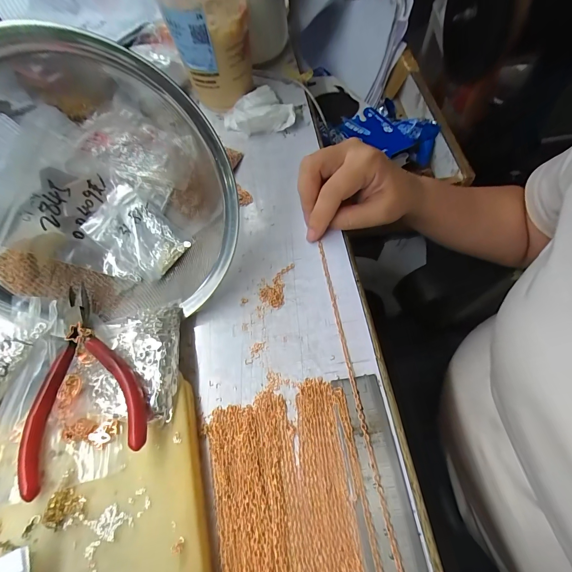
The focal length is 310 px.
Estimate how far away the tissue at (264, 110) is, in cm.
30.7
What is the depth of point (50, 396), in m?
0.176
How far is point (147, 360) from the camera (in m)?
0.185
